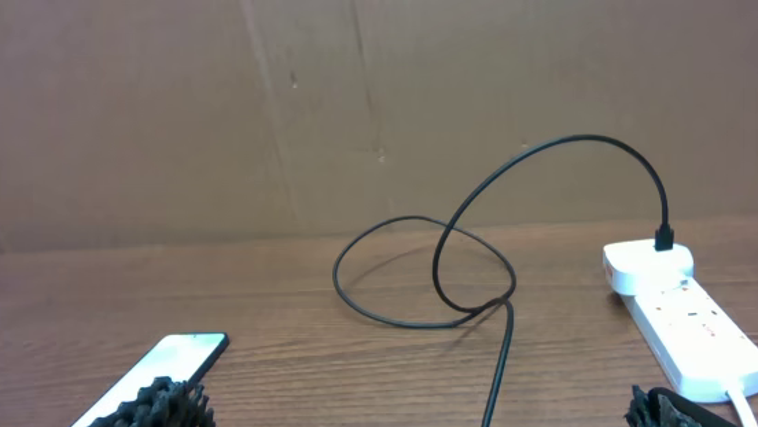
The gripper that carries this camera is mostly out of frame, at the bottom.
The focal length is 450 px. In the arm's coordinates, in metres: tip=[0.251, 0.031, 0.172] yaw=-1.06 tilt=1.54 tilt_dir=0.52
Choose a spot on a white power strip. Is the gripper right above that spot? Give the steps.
White power strip: at (718, 370)
Spot straight below the gripper: below the picture
Gap right in the picture ≈ 0.182 m
Gap up in the picture ≈ 0.167 m
Picture right, in the arm's axes = (cos(yaw), sin(yaw)) = (cos(-1.06), sin(-1.06)) = (0.489, -0.872)
Picture up, in the arm's axes = (-sin(yaw), cos(yaw)) = (0.872, 0.489)
Move = gap right × picture right + gap up × picture up = 0.182 × (0.489, -0.872) + 0.167 × (0.872, 0.489) = (0.235, -0.077) m
Goal = tip + move = (0.251, 0.031) + (0.235, -0.077) = (0.486, -0.046) m
Distance to move = √(0.235² + (-0.077)²) = 0.247 m
Lined up (within 0.02 m)? 0.247 ≥ 0.02, so no
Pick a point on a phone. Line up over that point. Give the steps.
Phone: at (180, 357)
Spot straight below the gripper: below the picture
Gap right in the picture ≈ -0.260 m
Gap up in the picture ≈ 0.259 m
Picture right, in the arm's axes = (cos(yaw), sin(yaw)) = (cos(-1.06), sin(-1.06)) = (0.489, -0.872)
Picture up, in the arm's axes = (-sin(yaw), cos(yaw)) = (0.872, 0.489)
Move = gap right × picture right + gap up × picture up = -0.260 × (0.489, -0.872) + 0.259 × (0.872, 0.489) = (0.099, 0.353) m
Goal = tip + move = (0.251, 0.031) + (0.099, 0.353) = (0.350, 0.384) m
Distance to move = √(0.099² + 0.353²) = 0.367 m
Lined up before moving (within 0.02 m)? 0.367 ≥ 0.02, so no
